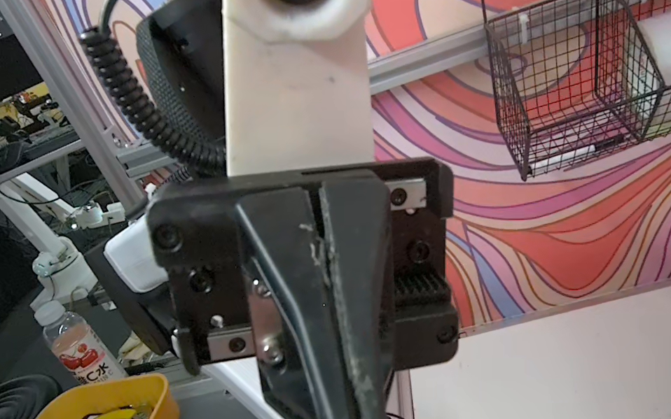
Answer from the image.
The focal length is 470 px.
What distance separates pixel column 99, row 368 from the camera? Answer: Maybe 81.5 centimeters.
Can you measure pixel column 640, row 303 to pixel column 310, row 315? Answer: My estimate is 68.3 centimeters.
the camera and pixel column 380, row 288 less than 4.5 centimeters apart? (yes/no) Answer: no
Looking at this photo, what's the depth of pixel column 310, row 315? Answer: Maybe 10.3 centimeters.
